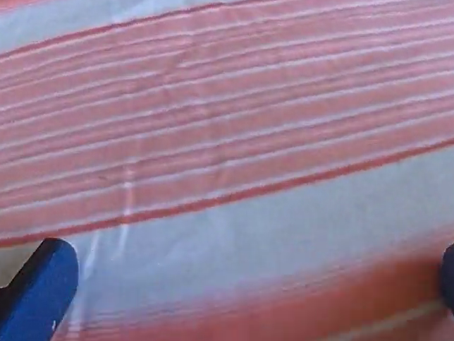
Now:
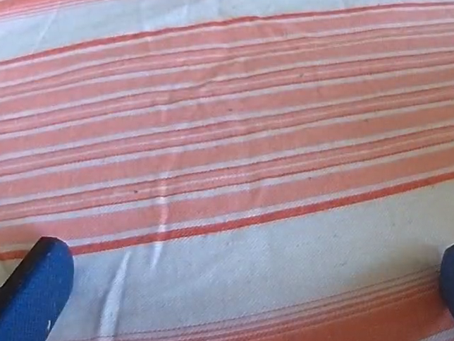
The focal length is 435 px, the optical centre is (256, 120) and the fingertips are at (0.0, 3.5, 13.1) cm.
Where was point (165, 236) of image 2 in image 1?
[131, 219]
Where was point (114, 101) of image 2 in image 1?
[85, 92]
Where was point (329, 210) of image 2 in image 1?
[292, 189]
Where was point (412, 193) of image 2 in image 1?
[378, 169]
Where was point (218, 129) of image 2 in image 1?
[183, 114]
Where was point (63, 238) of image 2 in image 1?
[38, 225]
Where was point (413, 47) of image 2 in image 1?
[380, 25]
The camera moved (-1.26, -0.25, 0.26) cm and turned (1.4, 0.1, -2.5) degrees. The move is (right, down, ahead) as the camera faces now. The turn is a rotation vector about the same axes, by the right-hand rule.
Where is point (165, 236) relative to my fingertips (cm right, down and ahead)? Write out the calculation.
Same point in image 1: (131, 219)
Lens distortion: small
Corrected for the turn = (131, 219) rotated by (-1.4, -0.1, 2.5) degrees = (125, 225)
Shift in x = 125 − 165 = -40 px
Pixels from centre = 125 − 256 = -131 px
Depth = (focal length × move right − pixels from centre × move ahead) ÷ shift = (435 × (-1.26) − (-131) × 0.26) ÷ (-40) = (-548.1 − (-34.06)) ÷ (-40) = -514.04 ÷ (-40) = 12.9 cm
Right of the camera ≈ -2.8 cm
Down from the camera ≈ 3.6 cm
Offset = (right, down, depth) − fingertips = (-2.8, 3.6, 12.9) − (0.0, 3.5, 13.1) = (-2.8, 0.1, -0.2) cm
Between the fingers? maybe
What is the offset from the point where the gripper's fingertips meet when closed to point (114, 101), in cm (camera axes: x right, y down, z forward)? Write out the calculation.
Same point in image 1: (85, 92)
Lens distortion: too large to triangulate
Depth by eye ≈ 15.1 cm
Right of the camera ≈ -5.1 cm
Down from the camera ≈ -0.7 cm
Offset = (right, down, depth) − fingertips = (-5.1, -0.7, 15.1) − (0.0, 3.5, 13.1) = (-5.1, -4.2, 2.0) cm
Between the fingers? no
